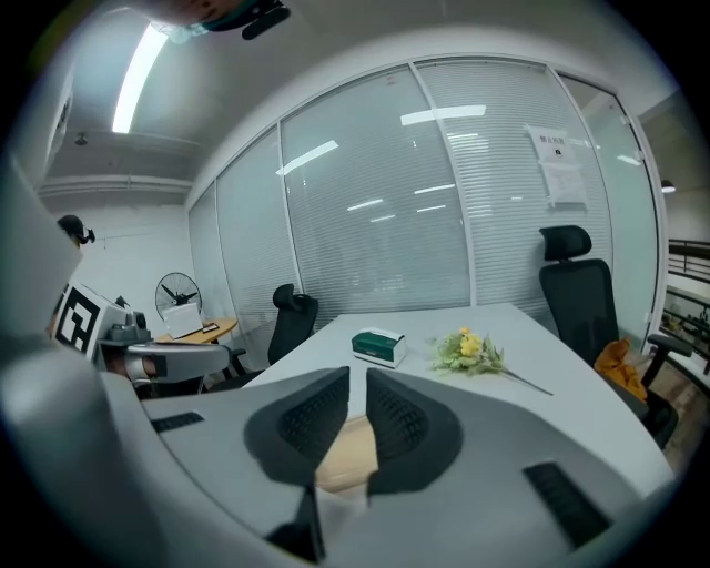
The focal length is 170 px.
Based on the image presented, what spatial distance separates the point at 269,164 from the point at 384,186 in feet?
3.295

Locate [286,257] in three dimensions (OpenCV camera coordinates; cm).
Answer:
(-53.2, -19.9, 118.8)

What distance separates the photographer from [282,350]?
1.015 m

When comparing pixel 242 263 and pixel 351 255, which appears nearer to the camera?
pixel 351 255

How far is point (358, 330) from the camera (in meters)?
0.797

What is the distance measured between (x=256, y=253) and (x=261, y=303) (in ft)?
1.493

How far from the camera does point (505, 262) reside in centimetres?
70.1

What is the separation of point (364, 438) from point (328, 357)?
0.357 metres

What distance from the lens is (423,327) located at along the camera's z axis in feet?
2.260

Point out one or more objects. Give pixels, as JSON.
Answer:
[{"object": "container", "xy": [345, 452]}]

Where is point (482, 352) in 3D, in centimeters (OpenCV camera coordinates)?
(32.3, 17.6, 35.9)

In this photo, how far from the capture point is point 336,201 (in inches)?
38.20

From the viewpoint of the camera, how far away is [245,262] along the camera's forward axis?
1388mm

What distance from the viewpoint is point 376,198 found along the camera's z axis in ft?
2.898

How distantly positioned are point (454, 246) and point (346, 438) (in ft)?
2.937

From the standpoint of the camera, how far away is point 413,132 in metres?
0.726

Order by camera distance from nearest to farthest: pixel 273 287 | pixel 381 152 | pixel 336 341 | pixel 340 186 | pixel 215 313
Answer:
pixel 336 341 → pixel 381 152 → pixel 340 186 → pixel 273 287 → pixel 215 313

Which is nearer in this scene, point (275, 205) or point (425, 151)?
point (425, 151)
